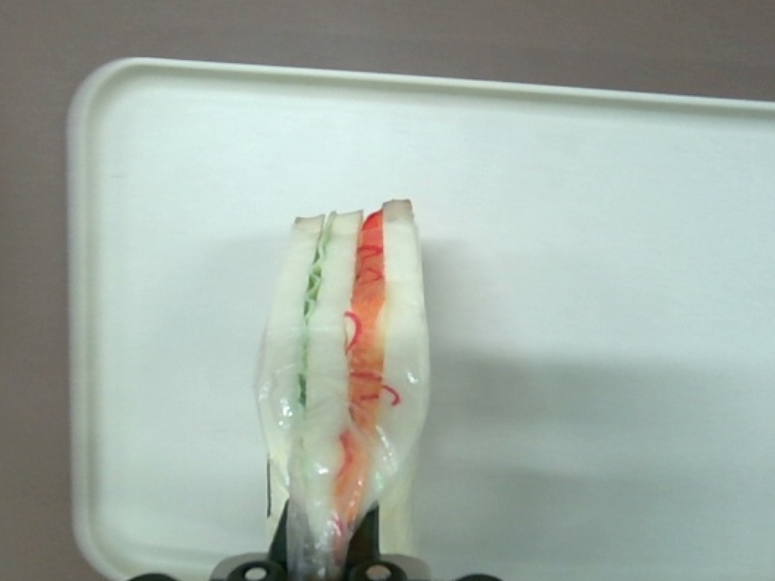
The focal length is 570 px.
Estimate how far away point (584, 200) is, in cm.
26.4
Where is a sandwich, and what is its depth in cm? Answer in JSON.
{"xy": [345, 383], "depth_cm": 15.1}
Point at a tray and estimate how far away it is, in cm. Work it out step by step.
Pixel: (639, 311)
Edge pixels: (436, 577), (471, 81)
Apparent size = √((471 - 436)² + (577 - 81)²) = 497 px
Actual size ≈ 24.7 cm
Distance from the camera = focal length × actual size / apparent size = 570 × 24.7 / 497 = 28.3 cm
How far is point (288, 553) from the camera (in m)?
0.128
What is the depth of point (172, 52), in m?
0.268
